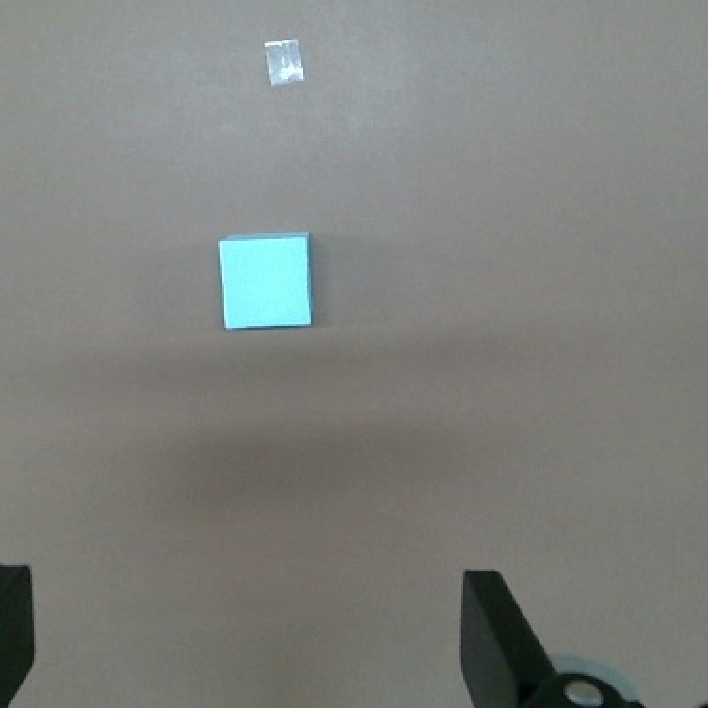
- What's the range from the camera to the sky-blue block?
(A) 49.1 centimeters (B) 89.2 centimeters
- (A)
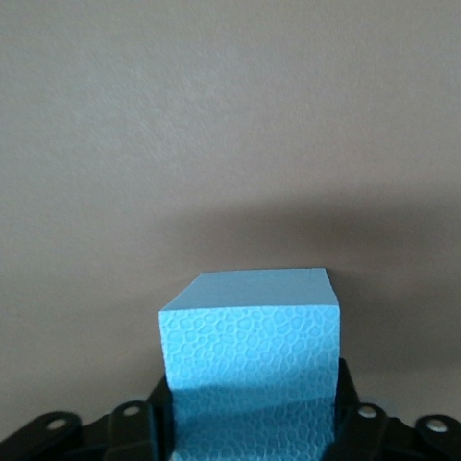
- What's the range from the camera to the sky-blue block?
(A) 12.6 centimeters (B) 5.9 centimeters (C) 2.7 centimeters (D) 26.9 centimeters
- (A)
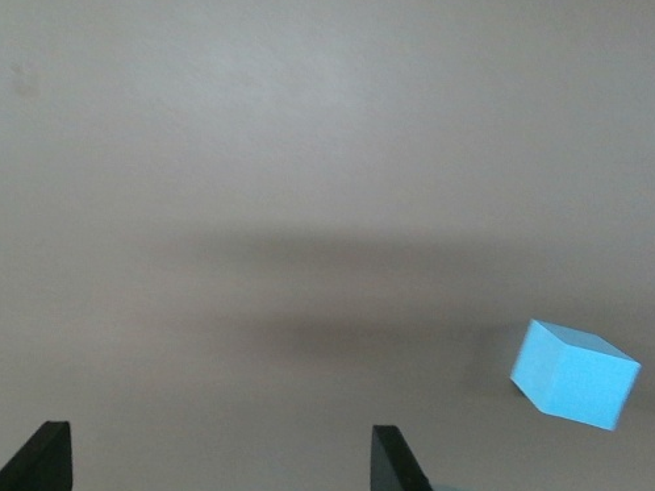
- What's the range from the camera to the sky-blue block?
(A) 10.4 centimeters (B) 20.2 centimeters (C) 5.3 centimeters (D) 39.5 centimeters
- (D)
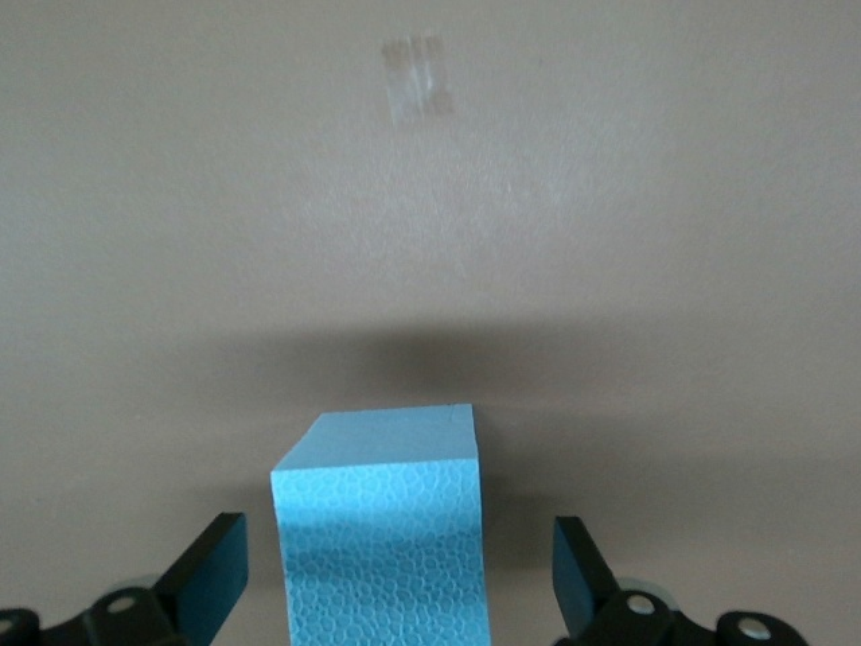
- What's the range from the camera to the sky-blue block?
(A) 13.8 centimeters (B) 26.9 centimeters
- (A)
